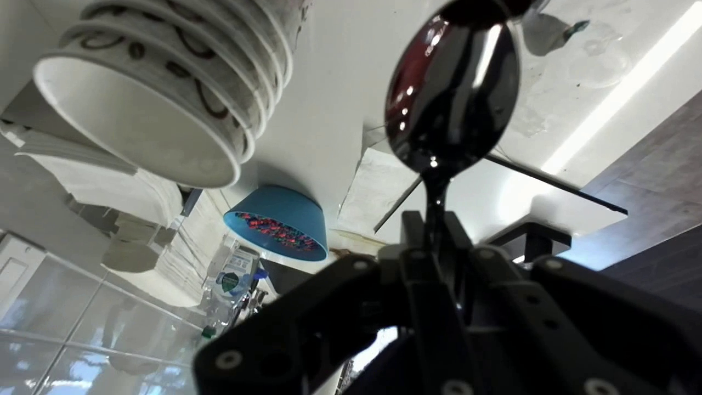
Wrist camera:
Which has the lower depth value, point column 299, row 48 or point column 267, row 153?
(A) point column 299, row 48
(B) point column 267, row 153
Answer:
A
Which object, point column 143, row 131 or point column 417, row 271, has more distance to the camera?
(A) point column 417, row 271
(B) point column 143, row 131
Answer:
B
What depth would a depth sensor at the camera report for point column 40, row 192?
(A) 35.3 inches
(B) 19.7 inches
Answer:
B
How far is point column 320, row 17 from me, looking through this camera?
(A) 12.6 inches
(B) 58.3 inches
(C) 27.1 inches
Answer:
A
